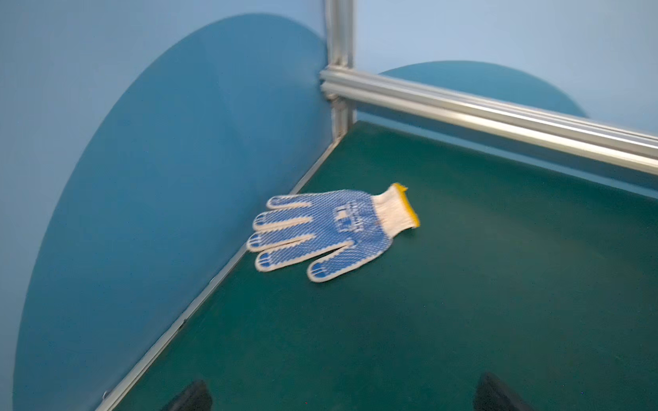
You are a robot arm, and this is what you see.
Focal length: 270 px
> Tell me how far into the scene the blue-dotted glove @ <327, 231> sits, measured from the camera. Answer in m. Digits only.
0.332
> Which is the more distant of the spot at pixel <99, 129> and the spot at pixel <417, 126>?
spot at pixel <417, 126>
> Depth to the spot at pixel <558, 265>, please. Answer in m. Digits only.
0.287
